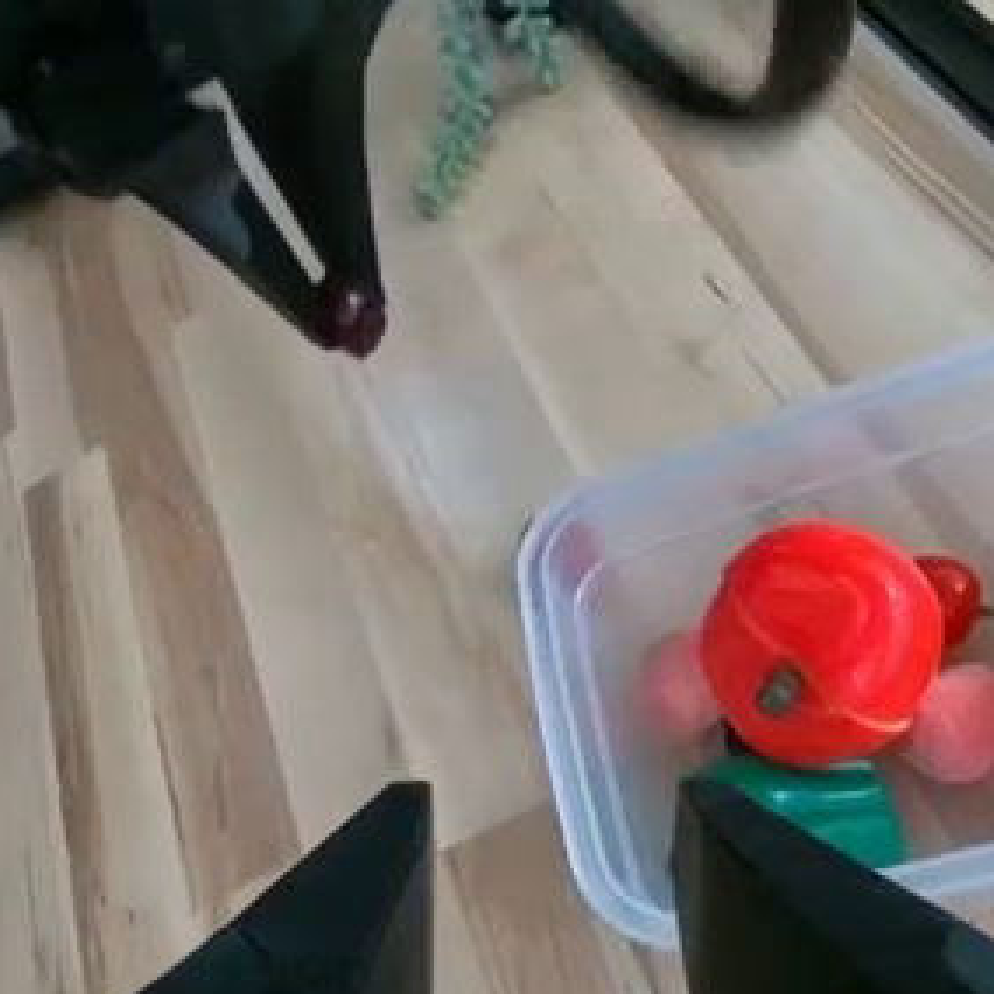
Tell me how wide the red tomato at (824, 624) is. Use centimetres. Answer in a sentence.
The breadth of the red tomato at (824, 624) is about 5.2 centimetres.

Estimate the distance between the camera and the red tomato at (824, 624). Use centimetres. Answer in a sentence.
The distance between the lens and the red tomato at (824, 624) is 26.7 centimetres.

